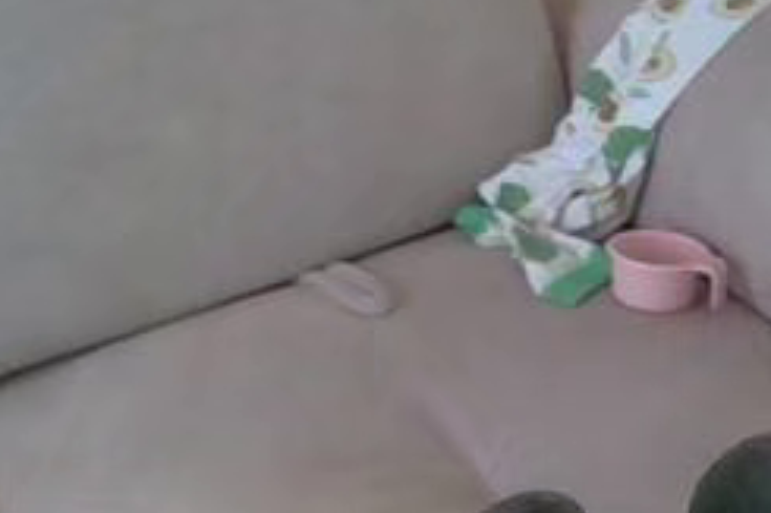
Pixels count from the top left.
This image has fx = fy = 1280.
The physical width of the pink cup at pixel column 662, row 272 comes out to 8.5 centimetres.
